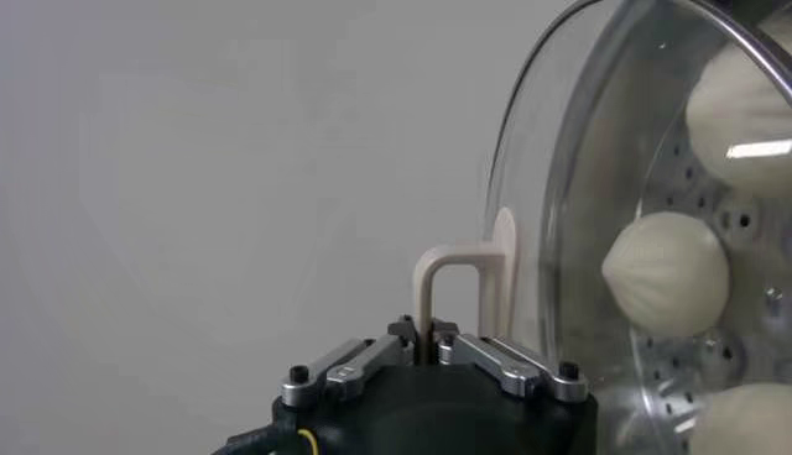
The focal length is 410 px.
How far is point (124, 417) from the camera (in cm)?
57.6
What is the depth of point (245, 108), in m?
0.54
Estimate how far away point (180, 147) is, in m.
0.55
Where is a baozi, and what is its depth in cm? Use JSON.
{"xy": [668, 271], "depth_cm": 22.9}
